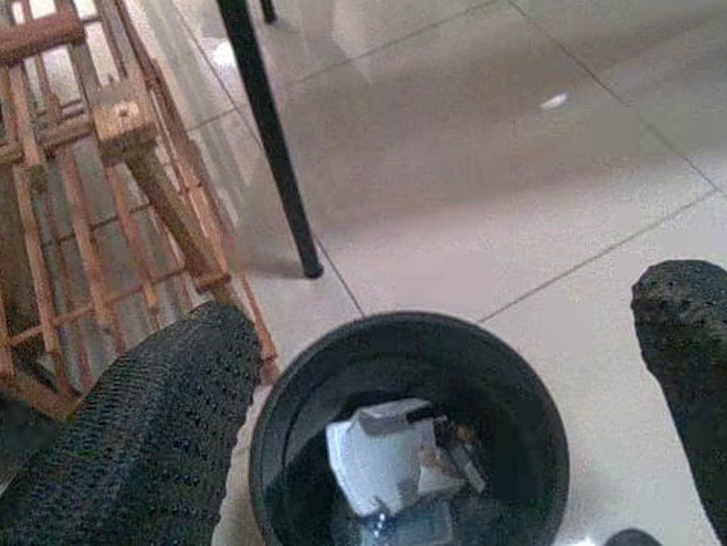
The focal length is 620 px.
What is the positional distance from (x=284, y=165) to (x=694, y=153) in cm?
59.7

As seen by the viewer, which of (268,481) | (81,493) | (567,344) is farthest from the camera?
(567,344)

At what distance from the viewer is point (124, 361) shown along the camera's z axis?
0.078 meters

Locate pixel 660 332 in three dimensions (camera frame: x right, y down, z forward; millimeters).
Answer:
(43, 9, 88)

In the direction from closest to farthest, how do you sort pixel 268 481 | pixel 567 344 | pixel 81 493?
1. pixel 81 493
2. pixel 268 481
3. pixel 567 344

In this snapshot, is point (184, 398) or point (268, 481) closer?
point (184, 398)

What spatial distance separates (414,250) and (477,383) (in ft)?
0.997

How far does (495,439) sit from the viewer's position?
0.568m

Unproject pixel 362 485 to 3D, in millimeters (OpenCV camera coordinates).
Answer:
(-1, 201, 585)

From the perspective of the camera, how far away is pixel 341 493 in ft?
1.966

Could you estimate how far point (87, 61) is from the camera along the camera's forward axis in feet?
1.356

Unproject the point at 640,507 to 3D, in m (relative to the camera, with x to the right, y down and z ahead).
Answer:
(0.294, 0.248, 0.637)

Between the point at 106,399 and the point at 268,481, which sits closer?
the point at 106,399

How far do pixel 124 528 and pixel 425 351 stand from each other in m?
0.496

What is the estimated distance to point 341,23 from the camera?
3.453ft

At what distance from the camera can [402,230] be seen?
0.842 meters

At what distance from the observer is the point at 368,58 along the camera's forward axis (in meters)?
1.006

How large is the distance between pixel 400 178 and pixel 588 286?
0.985 ft

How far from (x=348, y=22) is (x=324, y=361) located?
0.723 meters

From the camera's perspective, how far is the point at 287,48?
3.395ft

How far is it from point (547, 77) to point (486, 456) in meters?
0.628

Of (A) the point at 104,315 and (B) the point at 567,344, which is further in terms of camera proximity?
(B) the point at 567,344

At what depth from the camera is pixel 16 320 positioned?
0.564 m
